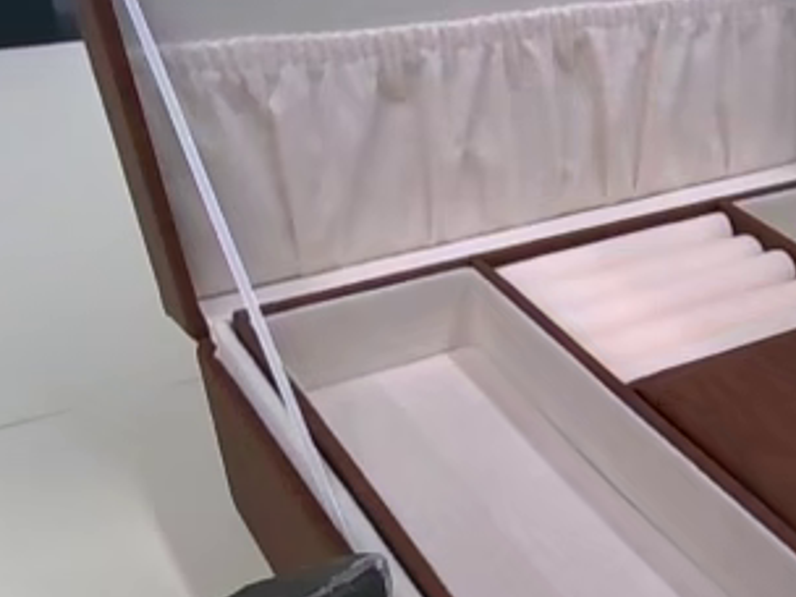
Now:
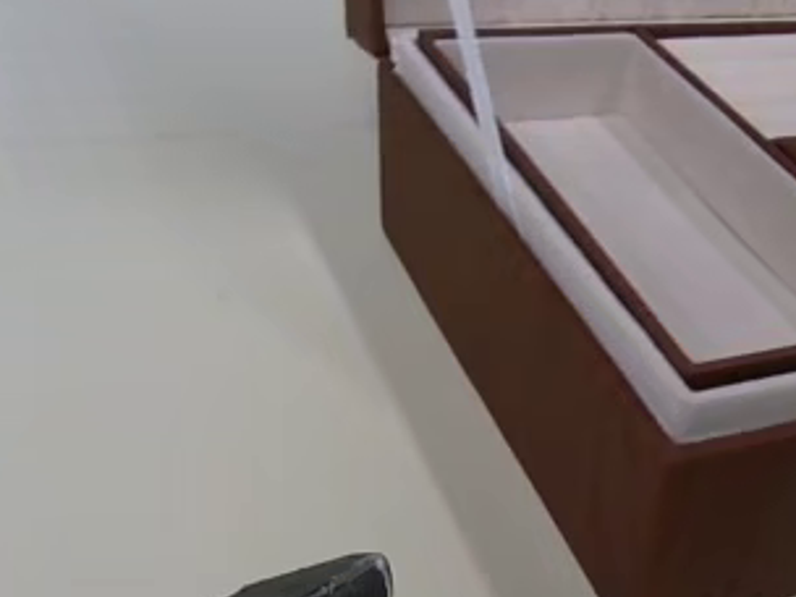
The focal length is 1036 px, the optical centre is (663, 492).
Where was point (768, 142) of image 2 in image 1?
[626, 388]
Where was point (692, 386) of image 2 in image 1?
out of view
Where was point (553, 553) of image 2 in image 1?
out of view
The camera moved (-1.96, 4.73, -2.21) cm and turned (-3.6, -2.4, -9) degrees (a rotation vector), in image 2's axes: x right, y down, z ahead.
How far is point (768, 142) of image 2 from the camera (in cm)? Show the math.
In image 1: (626, 388)
Lens distortion: small
With the camera's turn undone = (626, 388) rotated by (3.6, 2.4, 9) degrees = (691, 321)
Disparity in y = 321 − 142 = 179 px
Pixels from centre = 321 − 492 = -171 px
Depth = (focal length × move down − pixels from centre × move ahead) ÷ disparity = (1036 × 4.73 − (-171) × (-2.21)) ÷ 179 = (4900.28 − 377.91) ÷ 179 = 4522.37 ÷ 179 = 25.3 cm
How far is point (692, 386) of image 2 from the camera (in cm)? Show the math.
In image 1: out of view, so can't triangulate
Estimated depth ≈ 17.8 cm
